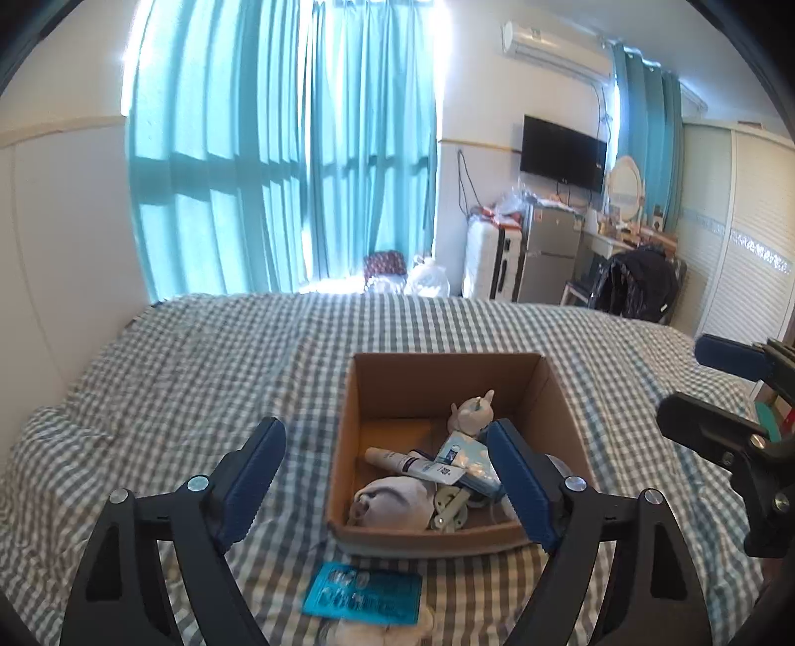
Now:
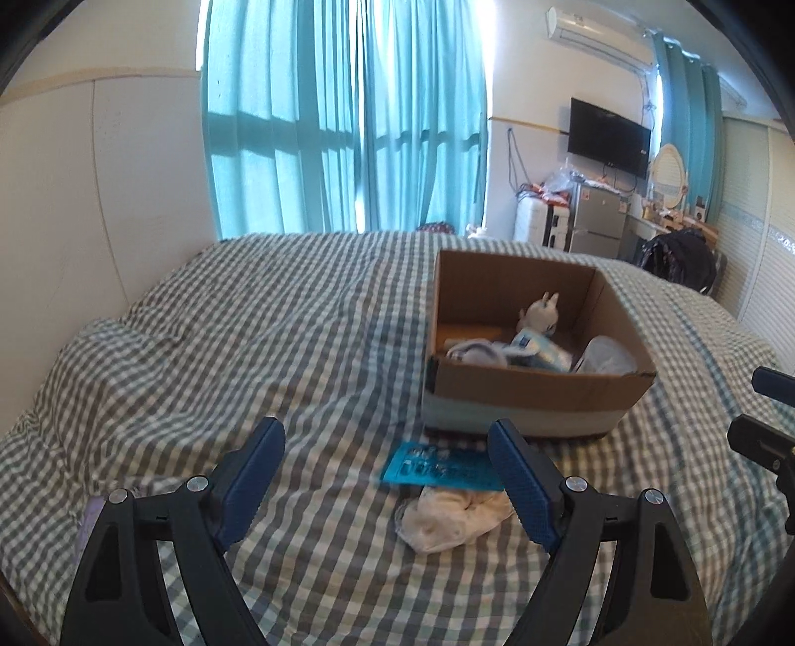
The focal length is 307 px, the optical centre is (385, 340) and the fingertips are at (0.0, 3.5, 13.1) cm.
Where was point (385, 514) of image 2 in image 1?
[310, 633]
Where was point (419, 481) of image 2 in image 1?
[335, 614]
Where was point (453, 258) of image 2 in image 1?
[371, 363]
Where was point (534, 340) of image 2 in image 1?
[463, 451]
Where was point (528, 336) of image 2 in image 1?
[456, 448]
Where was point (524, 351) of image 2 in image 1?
[447, 475]
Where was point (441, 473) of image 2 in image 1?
[358, 604]
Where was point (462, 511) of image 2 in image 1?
[378, 637]
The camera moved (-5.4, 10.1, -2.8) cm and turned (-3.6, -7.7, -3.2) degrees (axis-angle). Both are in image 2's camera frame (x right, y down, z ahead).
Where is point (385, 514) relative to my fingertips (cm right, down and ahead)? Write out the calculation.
Match in image 1: (310, 633)
Lens distortion: too large to triangulate
Estimated depth ~ 21.5 cm
Right of the camera ~ 0.0 cm
Down from the camera ~ 13.8 cm
Offset = (right, down, depth) - fingertips = (0.0, 13.8, 21.5) - (0.0, 3.5, 13.1) = (0.0, 10.3, 8.4) cm
Between the fingers? no
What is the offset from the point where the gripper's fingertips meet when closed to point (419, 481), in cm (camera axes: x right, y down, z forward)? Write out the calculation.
Match in image 1: (335, 614)
Lens distortion: too large to triangulate
Estimated depth ~ 21.8 cm
Right of the camera ~ 2.6 cm
Down from the camera ~ 10.9 cm
Offset = (right, down, depth) - fingertips = (2.6, 10.9, 21.8) - (0.0, 3.5, 13.1) = (2.6, 7.4, 8.7) cm
Between the fingers? no
